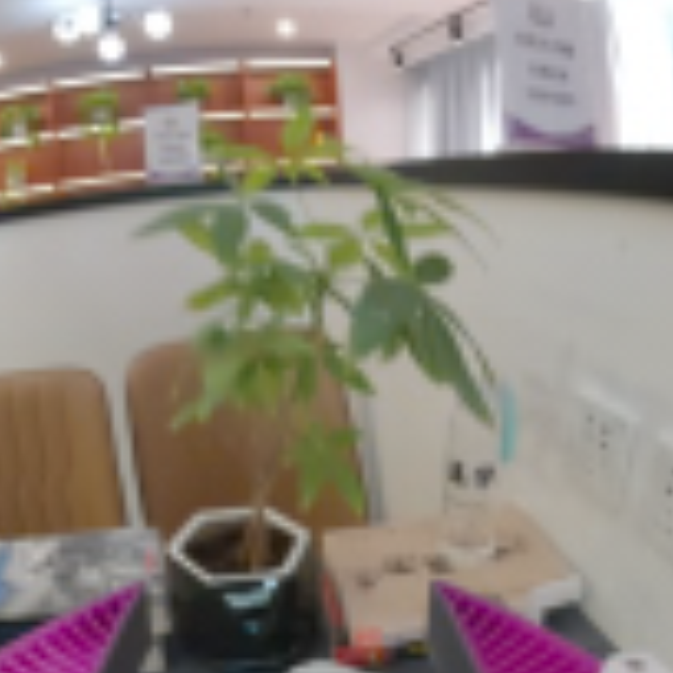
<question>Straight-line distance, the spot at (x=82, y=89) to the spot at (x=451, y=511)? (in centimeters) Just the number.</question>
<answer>481.7</answer>
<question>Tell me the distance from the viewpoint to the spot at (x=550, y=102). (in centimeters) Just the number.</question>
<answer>59.3</answer>
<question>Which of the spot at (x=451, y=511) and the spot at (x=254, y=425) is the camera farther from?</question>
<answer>spot at (x=254, y=425)</answer>
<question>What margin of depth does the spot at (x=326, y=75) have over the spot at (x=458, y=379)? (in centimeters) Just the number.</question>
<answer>433.0</answer>
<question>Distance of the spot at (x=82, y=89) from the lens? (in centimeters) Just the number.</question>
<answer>418.0</answer>
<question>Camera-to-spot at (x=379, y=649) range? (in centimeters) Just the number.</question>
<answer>45.7</answer>
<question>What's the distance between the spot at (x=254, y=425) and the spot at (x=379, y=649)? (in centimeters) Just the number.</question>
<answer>64.2</answer>
